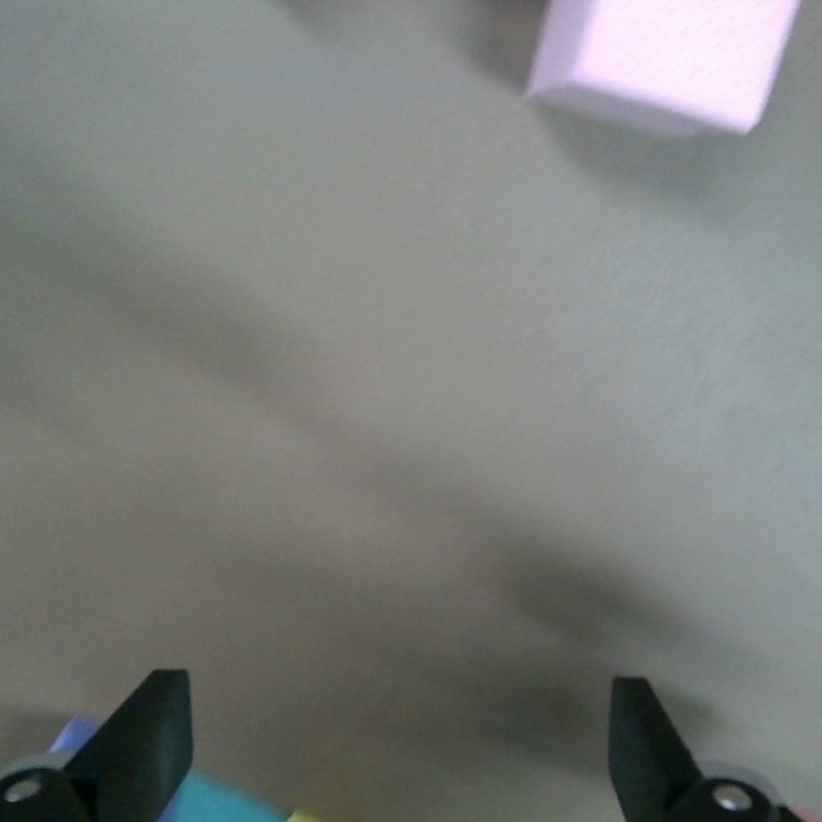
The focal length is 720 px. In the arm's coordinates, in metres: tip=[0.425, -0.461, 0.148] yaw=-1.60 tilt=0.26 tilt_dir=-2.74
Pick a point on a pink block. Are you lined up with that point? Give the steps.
Pink block: pixel (675, 65)
Where the gripper would land: (381, 473)
Gap right in the image ≈ 0.091 m
Gap up in the image ≈ 0.149 m
Image right, in the arm's axes = (cos(yaw), sin(yaw)) = (cos(-1.60), sin(-1.60)) = (-0.029, -1.000)
Image up, in the arm's axes = (-sin(yaw), cos(yaw)) = (1.000, -0.029)
Move = gap right * image right + gap up * image up = 0.091 * (-0.029, -1.000) + 0.149 * (1.000, -0.029) = (0.146, -0.095) m
Target = tip + move = (0.425, -0.461) + (0.146, -0.095) = (0.571, -0.556) m
Distance to move = sqrt(0.146^2 + (-0.095)^2) = 0.174 m
Lined up (within 0.02 m)? 0.174 >= 0.02, so no
